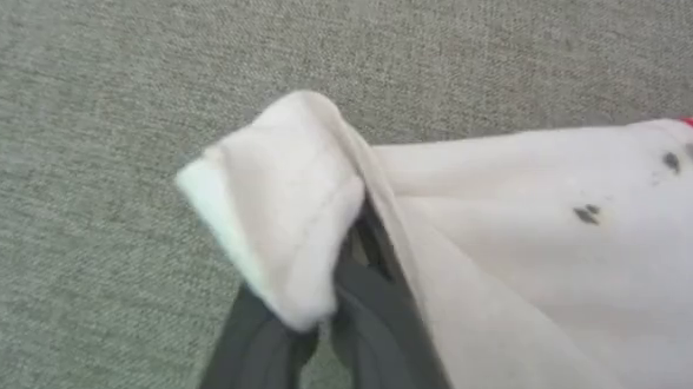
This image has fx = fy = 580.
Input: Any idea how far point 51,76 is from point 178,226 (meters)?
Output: Close to 0.049 m.
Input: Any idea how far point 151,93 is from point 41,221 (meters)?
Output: Close to 0.036 m.
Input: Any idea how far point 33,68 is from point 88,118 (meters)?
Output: Close to 0.020 m.
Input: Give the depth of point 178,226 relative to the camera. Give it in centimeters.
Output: Around 12.7 cm.
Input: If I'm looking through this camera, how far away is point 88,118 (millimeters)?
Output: 132 mm.
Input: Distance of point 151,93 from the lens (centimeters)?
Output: About 13.6 cm.
